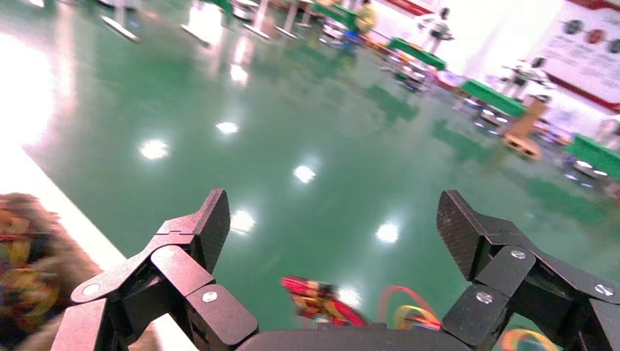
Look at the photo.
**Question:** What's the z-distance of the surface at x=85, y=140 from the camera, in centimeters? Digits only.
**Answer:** 172.6

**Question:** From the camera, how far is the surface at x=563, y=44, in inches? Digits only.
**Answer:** 173.4

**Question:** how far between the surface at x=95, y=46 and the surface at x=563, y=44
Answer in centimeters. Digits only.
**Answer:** 561.9

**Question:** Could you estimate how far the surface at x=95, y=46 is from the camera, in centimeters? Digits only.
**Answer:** 250.9

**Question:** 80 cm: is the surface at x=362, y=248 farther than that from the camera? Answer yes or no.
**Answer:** yes

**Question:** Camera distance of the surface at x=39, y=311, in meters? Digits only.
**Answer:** 0.315

